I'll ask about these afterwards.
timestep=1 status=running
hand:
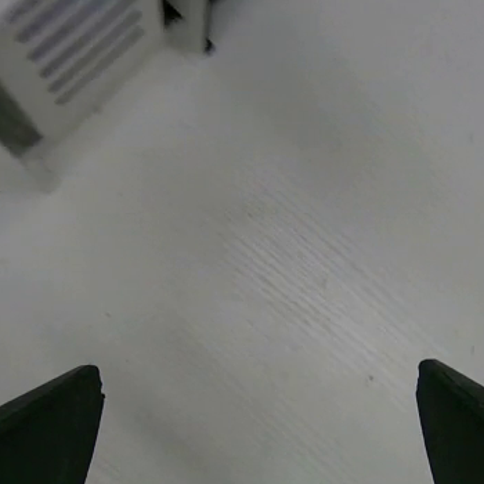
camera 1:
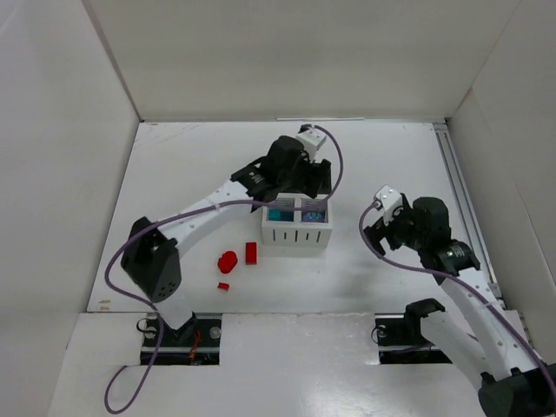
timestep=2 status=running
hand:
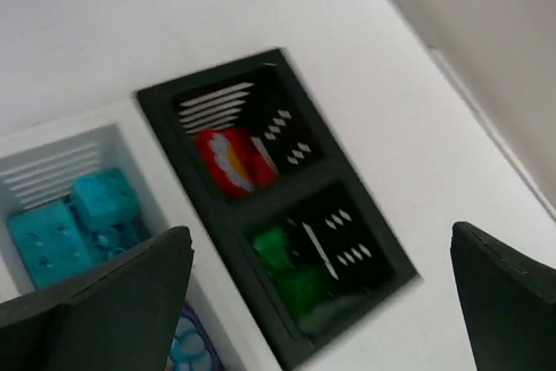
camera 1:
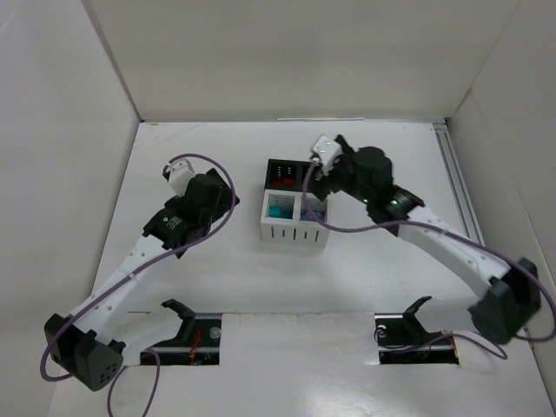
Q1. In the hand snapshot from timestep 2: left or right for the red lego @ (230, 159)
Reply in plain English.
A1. It's left for the red lego @ (230, 159).

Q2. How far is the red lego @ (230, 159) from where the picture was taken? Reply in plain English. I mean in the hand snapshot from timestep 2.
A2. Depth: 34.5 cm.

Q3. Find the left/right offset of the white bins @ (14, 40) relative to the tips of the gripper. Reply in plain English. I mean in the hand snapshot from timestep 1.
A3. 7.9 cm left or so.

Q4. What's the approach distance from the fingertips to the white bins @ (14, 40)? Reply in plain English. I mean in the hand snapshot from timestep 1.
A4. 9.6 cm more.

